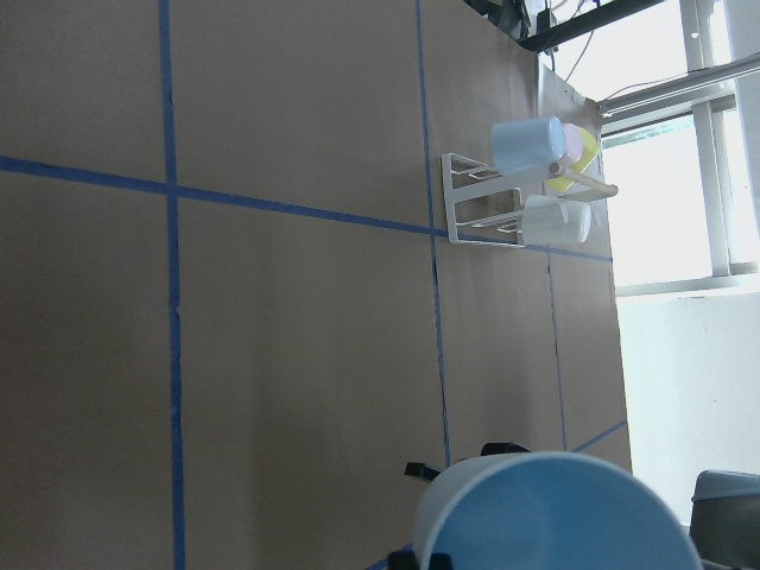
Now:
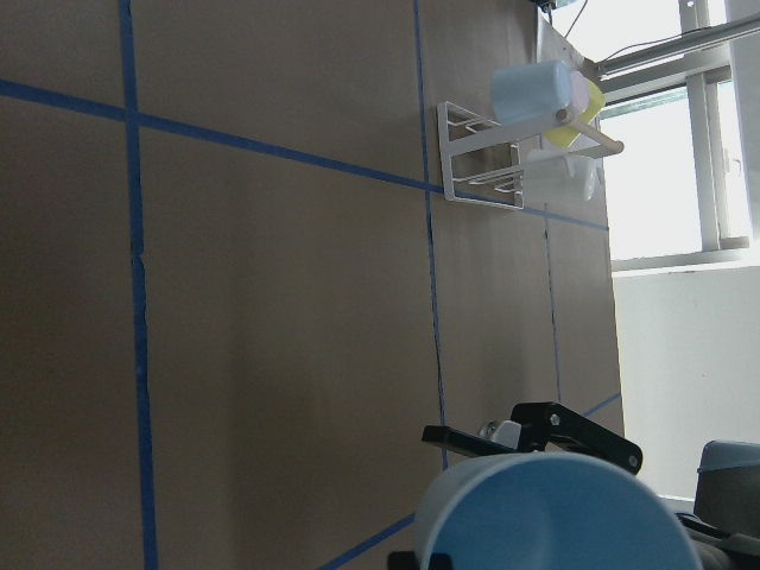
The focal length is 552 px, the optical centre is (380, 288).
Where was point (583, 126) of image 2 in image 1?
[576, 175]
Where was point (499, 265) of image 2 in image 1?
[502, 301]
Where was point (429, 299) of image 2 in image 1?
[434, 336]
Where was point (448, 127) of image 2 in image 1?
[451, 176]
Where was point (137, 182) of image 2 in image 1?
[175, 245]
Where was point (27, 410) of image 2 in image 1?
[84, 446]
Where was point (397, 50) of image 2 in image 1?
[403, 109]
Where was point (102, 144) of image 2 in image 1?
[147, 215]
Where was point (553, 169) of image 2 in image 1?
[549, 214]
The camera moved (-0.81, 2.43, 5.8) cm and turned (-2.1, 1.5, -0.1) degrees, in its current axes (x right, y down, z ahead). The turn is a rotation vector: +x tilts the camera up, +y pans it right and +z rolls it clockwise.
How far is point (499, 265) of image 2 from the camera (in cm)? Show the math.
In image 1: (502, 301)
Lens distortion: small
With the camera's turn undone = (502, 301) rotated by (2.1, -1.5, 0.1) degrees = (487, 281)
Disparity in y = 281 − 265 = 16 px
Pixels from centre = 281 − 288 = -7 px
Depth = (focal length × move down − pixels from centre × move ahead) / disparity = (552 × 2.43 − (-7) × 5.8) / 16 = (1341.36 − (-40.6)) / 16 = 1381.96 / 16 = 86.4 cm
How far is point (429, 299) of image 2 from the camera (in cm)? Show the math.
In image 1: (434, 336)
Lens distortion: small
With the camera's turn undone = (434, 336) rotated by (2.1, -1.5, 0.1) degrees = (419, 316)
Disparity in y = 316 − 299 = 17 px
Pixels from centre = 316 − 288 = 28 px
Depth = (focal length × move down − pixels from centre × move ahead) / disparity = (552 × 2.43 − 28 × 5.8) / 17 = (1341.36 − 162.4) / 17 = 1178.96 / 17 = 69.4 cm
